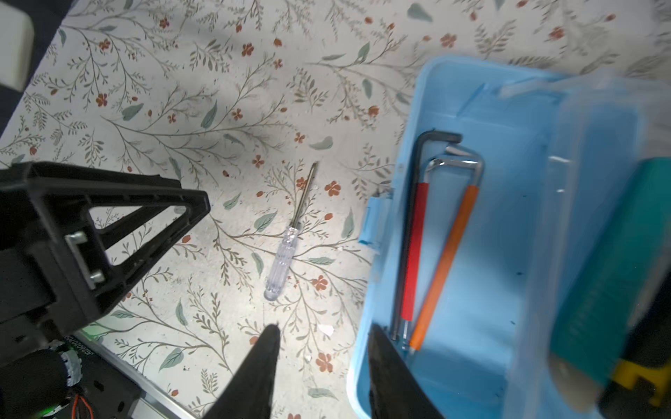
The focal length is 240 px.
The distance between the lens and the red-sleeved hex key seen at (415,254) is 0.23m.
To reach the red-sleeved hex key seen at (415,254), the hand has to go right.
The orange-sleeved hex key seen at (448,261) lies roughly 0.18m from the fingertips.
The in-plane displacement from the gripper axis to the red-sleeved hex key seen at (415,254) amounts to 0.09m to the right and 0.06m down.
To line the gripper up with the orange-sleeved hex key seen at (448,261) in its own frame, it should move 0.12m to the right and 0.06m down.
